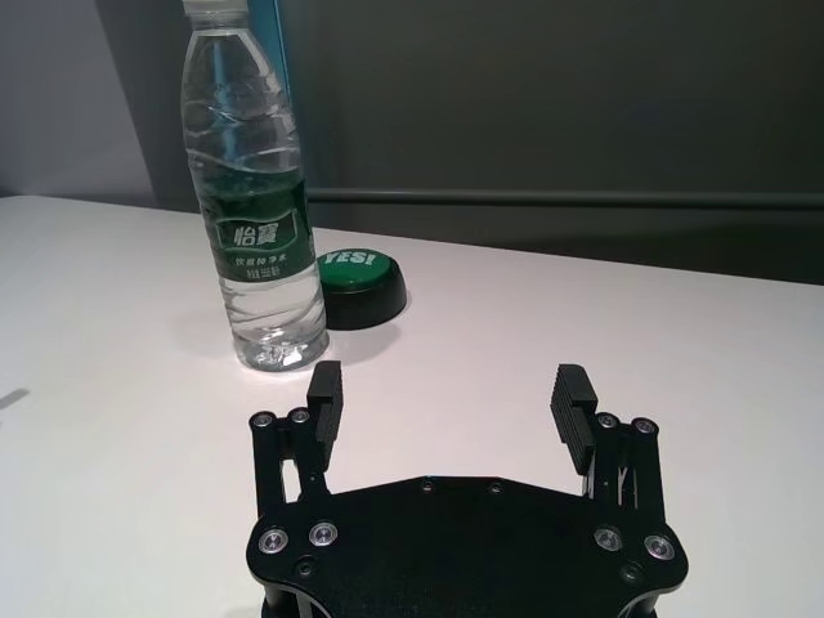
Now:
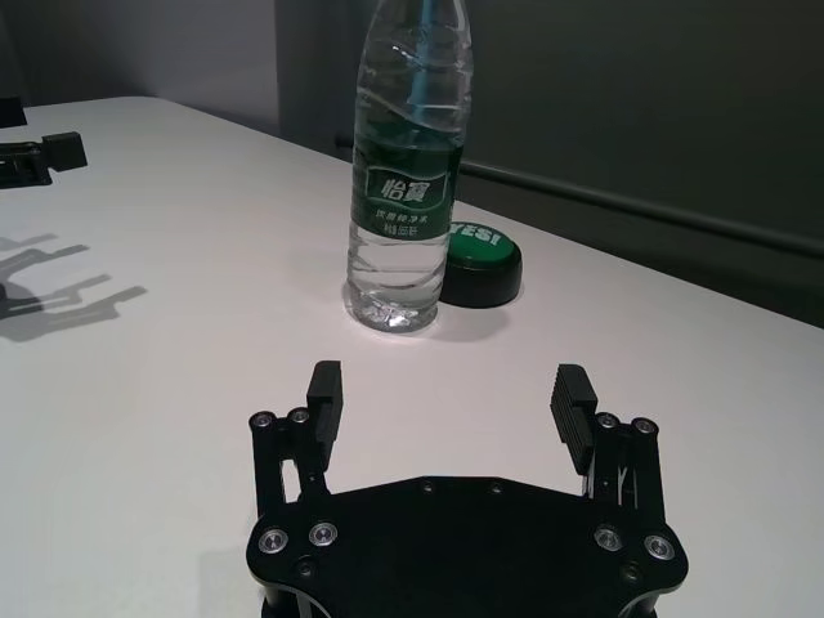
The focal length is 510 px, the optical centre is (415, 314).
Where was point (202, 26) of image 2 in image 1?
[49, 114]
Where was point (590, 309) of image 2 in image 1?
[478, 306]
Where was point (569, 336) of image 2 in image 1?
[461, 337]
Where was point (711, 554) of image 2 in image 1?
hidden
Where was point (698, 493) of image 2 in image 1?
hidden
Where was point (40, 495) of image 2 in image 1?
out of view
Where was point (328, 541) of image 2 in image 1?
on the gripper
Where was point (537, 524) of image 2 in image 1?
on the gripper
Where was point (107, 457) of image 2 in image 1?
out of view
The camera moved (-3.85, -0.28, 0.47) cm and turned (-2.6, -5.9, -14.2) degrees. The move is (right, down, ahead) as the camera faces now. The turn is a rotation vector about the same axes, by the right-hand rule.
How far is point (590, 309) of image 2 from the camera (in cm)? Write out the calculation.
Same point in image 1: (478, 306)
Lens distortion: small
Without the rotation = (478, 306) rotated by (2.6, 5.9, 14.2) degrees = (535, 305)
Disparity in x = 535 - 590 = -55 px
Pixels from centre = 535 - 415 = 120 px
Depth = (focal length * move right - pixels from centre * move ahead) / disparity = (510 * (-3.85) - 120 * 0.47) / (-55) = (-1963.5 - 56.4) / (-55) = -2019.9 / (-55) = 36.7 cm
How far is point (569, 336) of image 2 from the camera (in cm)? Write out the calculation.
Same point in image 1: (461, 337)
Lens distortion: small
Without the rotation = (461, 337) rotated by (2.6, 5.9, 14.2) degrees = (510, 331)
Disparity in x = 510 - 569 = -59 px
Pixels from centre = 510 - 415 = 95 px
Depth = (focal length * move right - pixels from centre * move ahead) / disparity = (510 * (-3.85) - 95 * 0.47) / (-59) = (-1963.5 - 44.65) / (-59) = -2008.15 / (-59) = 34.0 cm
